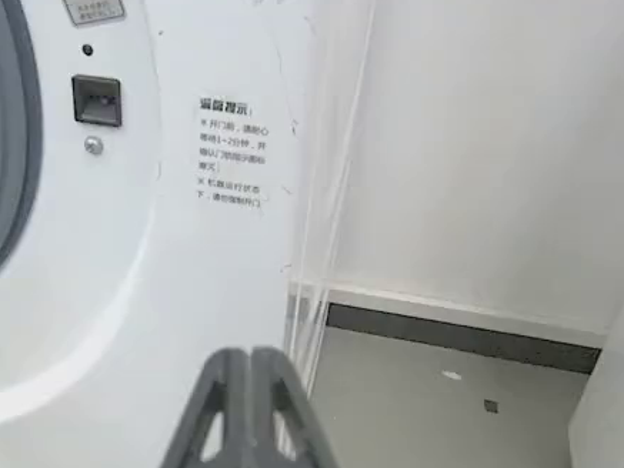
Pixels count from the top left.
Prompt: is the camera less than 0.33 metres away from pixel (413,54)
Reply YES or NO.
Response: NO

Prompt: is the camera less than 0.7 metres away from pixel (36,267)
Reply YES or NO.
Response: YES

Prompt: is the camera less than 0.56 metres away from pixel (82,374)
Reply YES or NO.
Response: YES

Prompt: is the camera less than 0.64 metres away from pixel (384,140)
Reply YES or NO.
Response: NO

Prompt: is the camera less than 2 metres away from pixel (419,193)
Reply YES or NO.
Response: YES

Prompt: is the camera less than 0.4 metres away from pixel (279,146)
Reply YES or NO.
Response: YES

